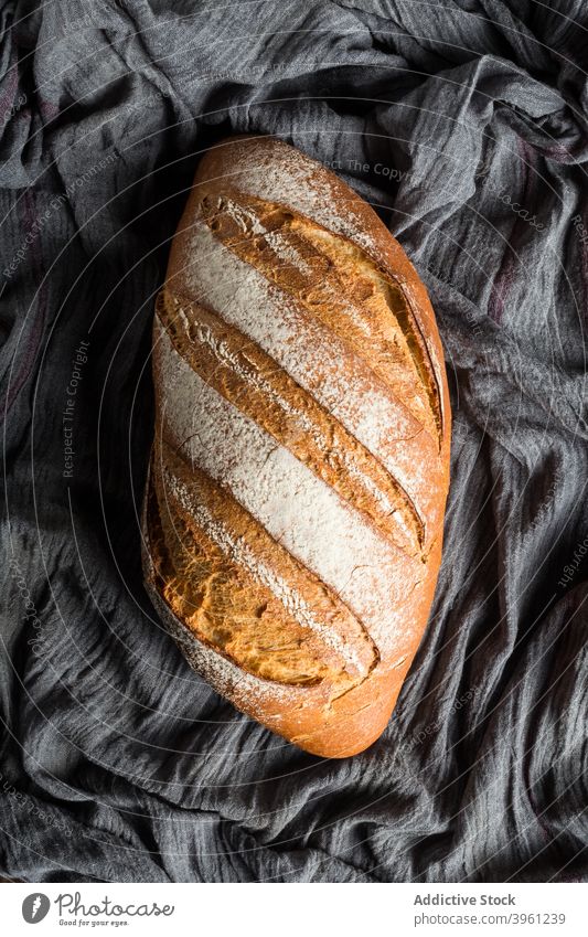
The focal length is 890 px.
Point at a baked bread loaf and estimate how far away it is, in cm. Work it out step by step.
Pixel: (294, 446)
Endpoints: (276, 141), (311, 751)
Size in pixels = √((311 − 276)² + (751 − 141)²) = 611 px
Actual size ≈ 27.0 cm
Distance from the camera = focal length × actual size / size in pixels = 890 × 27.0 / 611 = 39.3 cm
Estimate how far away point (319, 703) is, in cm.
40.2
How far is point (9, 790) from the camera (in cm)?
45.0
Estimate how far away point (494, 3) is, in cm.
43.7
